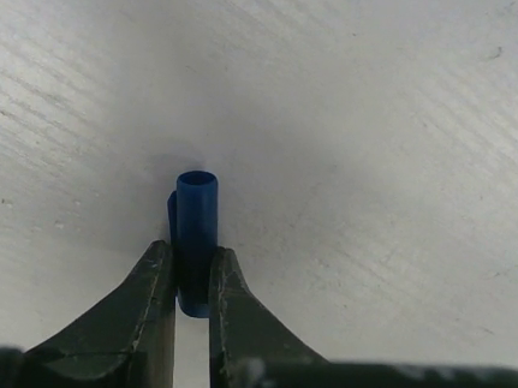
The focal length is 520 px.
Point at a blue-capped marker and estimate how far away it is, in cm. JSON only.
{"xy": [192, 197], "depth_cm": 13.4}
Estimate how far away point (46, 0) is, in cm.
12.2
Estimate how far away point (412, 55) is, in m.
0.133
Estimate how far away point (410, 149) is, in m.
0.144
